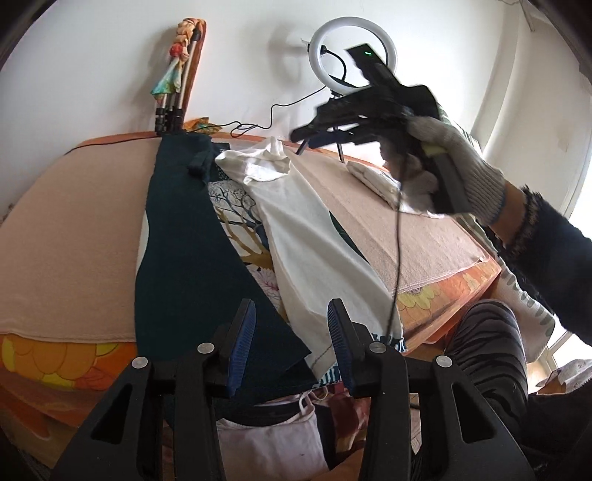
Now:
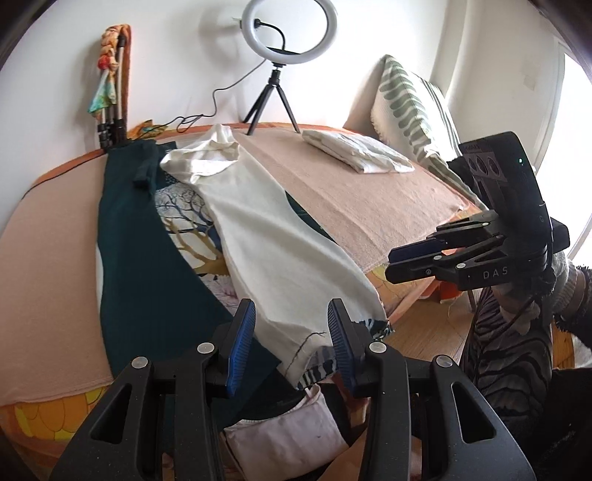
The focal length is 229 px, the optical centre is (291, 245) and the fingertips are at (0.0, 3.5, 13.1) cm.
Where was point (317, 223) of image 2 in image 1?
[355, 245]
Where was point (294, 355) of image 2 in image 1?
[329, 345]
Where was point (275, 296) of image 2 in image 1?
[311, 297]
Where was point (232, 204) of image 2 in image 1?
[282, 210]
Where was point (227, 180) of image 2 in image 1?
[277, 189]
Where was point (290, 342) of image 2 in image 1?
[327, 333]
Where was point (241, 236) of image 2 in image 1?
[287, 240]
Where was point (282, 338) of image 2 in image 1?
[320, 328]
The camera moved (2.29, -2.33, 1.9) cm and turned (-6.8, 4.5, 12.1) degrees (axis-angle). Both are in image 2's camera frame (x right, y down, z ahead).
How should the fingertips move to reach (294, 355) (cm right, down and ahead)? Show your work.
Same point in image 1: (329, 345)
Lens distortion: small
Corrected for the turn = (329, 345) rotated by (6.8, -4.5, -12.1) degrees = (326, 306)
Parallax in y = 306 - 355 = -49 px
Pixels from centre = 306 - 245 = 61 px
Depth = (focal length * move down - pixels from centre * move ahead) / parallax = (229 * (-2.33) - 61 * 1.9) / (-49) = (-533.57 - 115.9) / (-49) = -649.47 / (-49) = 13.3 cm
Right of the camera ~ 0.2 cm
Down from the camera ~ 7.0 cm
Offset = (right, down, depth) - fingertips = (0.2, 7.0, 13.3) - (0.0, 3.5, 13.1) = (0.2, 3.5, 0.2) cm
Would closing now pinch that exact spot? no
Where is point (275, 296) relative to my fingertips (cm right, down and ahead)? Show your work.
Same point in image 1: (311, 297)
Lens distortion: small
Corrected for the turn = (311, 297) rotated by (6.8, -4.5, -12.1) degrees = (300, 266)
Parallax in y = 266 - 296 = -30 px
Pixels from centre = 266 - 245 = 21 px
Depth = (focal length * move down - pixels from centre * move ahead) / parallax = (229 * (-2.33) - 21 * 1.9) / (-30) = (-533.57 - 39.9) / (-30) = -573.47 / (-30) = 19.1 cm
Right of the camera ~ -1.4 cm
Down from the camera ~ 4.4 cm
Offset = (right, down, depth) - fingertips = (-1.4, 4.4, 19.1) - (0.0, 3.5, 13.1) = (-1.4, 0.9, 6.0) cm
Would closing now pinch that exact spot? no
